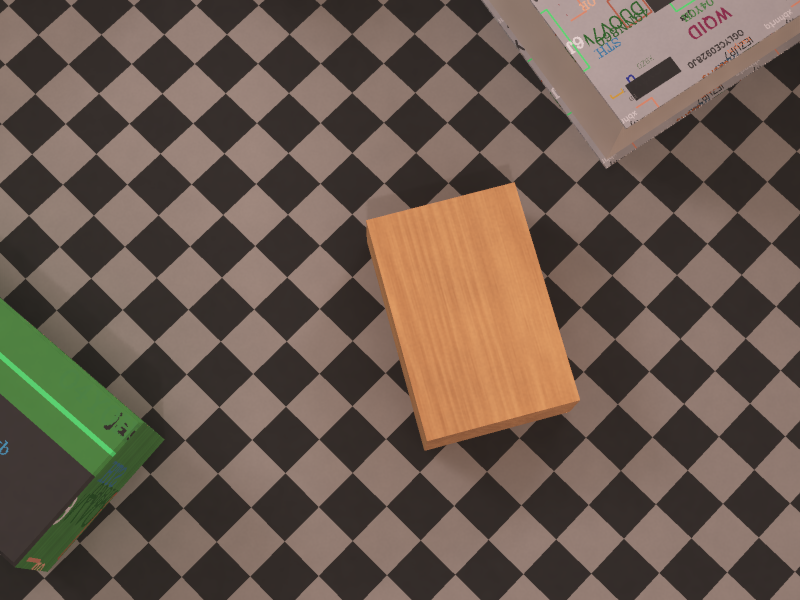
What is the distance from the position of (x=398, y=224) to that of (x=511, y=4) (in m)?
0.074

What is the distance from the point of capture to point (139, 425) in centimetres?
34.3

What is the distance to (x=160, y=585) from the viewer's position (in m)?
0.369

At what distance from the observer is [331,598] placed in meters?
0.369

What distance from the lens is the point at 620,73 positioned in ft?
1.203

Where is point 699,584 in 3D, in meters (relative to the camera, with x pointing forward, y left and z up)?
(0.371, -0.080, -0.076)

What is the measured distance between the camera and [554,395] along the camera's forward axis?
0.360 m

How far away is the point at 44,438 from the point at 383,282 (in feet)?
0.311

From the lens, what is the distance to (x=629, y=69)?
367mm

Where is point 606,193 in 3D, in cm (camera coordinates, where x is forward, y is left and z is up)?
(39.5, -5.9, 3.0)

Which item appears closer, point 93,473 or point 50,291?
point 93,473

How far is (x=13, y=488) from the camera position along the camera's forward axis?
1.111ft

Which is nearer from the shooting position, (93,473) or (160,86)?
(93,473)

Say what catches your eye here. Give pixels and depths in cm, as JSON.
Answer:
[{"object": "block", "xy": [470, 316], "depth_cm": 36.5}]

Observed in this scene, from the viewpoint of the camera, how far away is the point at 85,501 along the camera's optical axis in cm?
34.9

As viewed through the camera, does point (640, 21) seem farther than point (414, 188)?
No

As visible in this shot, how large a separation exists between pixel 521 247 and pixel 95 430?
120 millimetres

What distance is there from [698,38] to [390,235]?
9.7 centimetres
